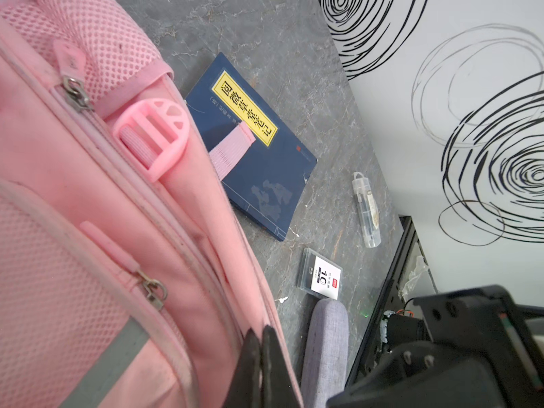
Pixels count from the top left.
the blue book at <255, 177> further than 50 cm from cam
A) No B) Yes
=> A
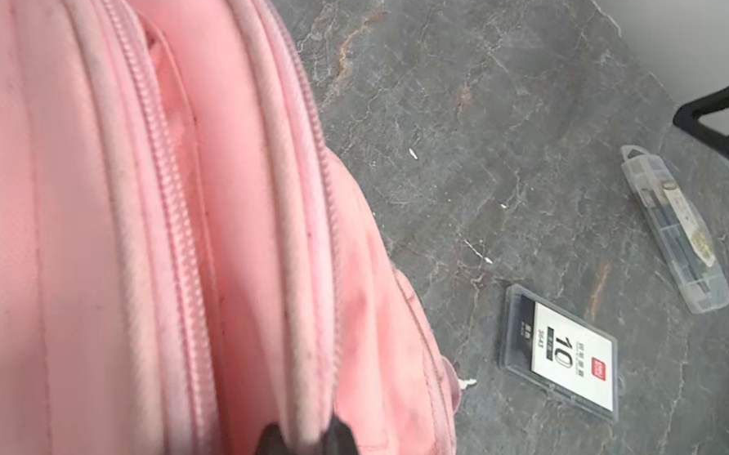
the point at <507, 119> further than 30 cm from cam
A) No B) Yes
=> B
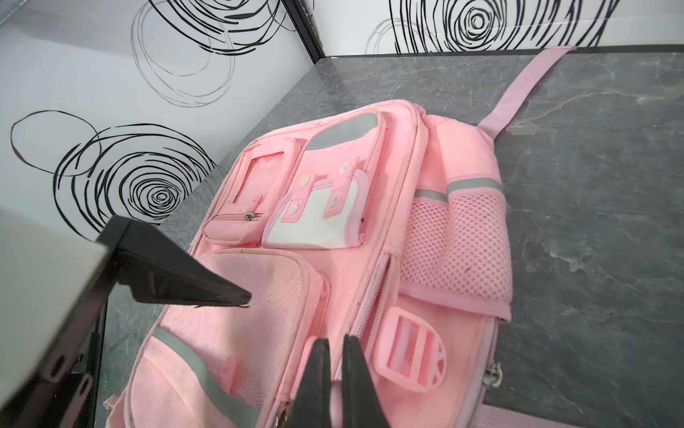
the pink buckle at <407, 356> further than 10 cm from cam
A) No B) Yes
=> B
